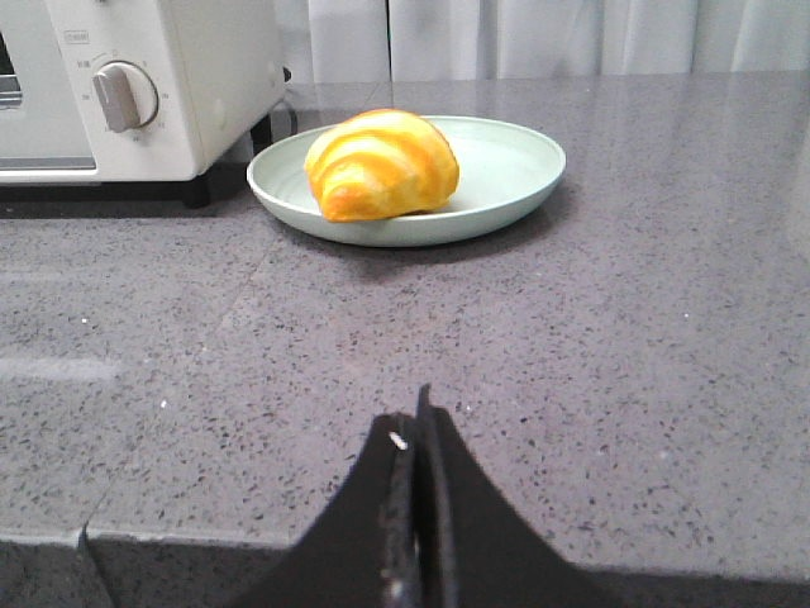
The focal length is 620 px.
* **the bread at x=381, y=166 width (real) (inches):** 3.1
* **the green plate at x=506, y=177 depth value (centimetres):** 40.8
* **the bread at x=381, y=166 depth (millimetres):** 298
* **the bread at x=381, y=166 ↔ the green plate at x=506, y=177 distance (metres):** 0.136
